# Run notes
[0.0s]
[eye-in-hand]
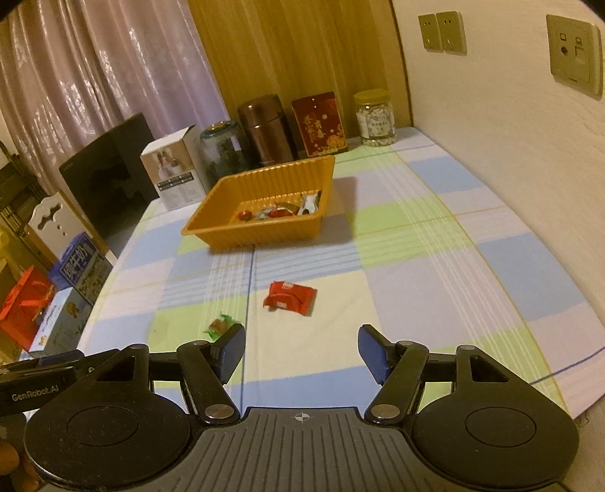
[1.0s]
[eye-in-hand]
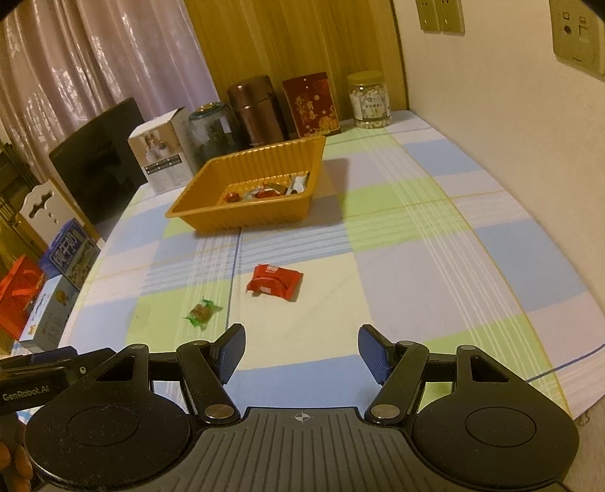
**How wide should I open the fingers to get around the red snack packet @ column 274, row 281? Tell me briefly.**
My estimate is 3.7 cm.

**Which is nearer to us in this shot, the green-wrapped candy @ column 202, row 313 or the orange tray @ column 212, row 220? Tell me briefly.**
Looks like the green-wrapped candy.

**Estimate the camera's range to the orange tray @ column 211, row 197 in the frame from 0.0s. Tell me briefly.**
Looks like 57.6 cm.

